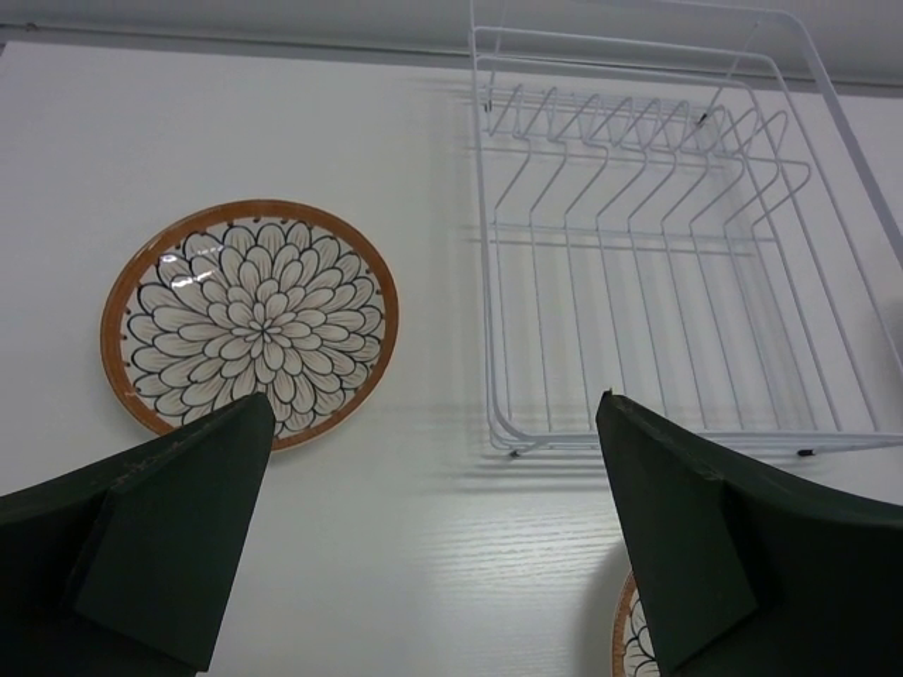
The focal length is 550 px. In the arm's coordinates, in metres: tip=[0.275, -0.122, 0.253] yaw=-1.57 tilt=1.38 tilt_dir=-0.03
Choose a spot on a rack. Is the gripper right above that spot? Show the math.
Rack: at (675, 264)
Going straight down, the gripper lands at: (390, 549)
Gap right in the picture ≈ 0.247 m
Gap up in the picture ≈ 0.246 m
Picture right, in the arm's axes = (cos(yaw), sin(yaw)) = (cos(-1.57), sin(-1.57)) = (0.001, -1.000)
Picture up, in the arm's axes = (-sin(yaw), cos(yaw)) = (1.000, 0.001)
Move = gap right * picture right + gap up * picture up = 0.247 * (0.001, -1.000) + 0.246 * (1.000, 0.001) = (0.246, -0.247) m
Goal = tip + move = (0.275, -0.122) + (0.246, -0.247) = (0.521, -0.369) m
Distance to move = sqrt(0.246^2 + (-0.247)^2) = 0.349 m
Lined up (within 0.02 m)? 0.349 >= 0.02, so no
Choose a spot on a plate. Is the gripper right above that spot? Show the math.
Plate: at (268, 296)
Going straight down, the gripper lands at: (390, 549)
Gap right in the picture ≈ -0.103 m
Gap up in the picture ≈ 0.183 m
Picture right, in the arm's axes = (cos(yaw), sin(yaw)) = (cos(-1.57), sin(-1.57)) = (0.001, -1.000)
Picture up, in the arm's axes = (-sin(yaw), cos(yaw)) = (1.000, 0.001)
Move = gap right * picture right + gap up * picture up = -0.103 * (0.001, -1.000) + 0.183 * (1.000, 0.001) = (0.183, 0.103) m
Goal = tip + move = (0.275, -0.122) + (0.183, 0.103) = (0.458, -0.019) m
Distance to move = sqrt(0.183^2 + 0.103^2) = 0.210 m
Lined up (within 0.02 m)? 0.210 >= 0.02, so no
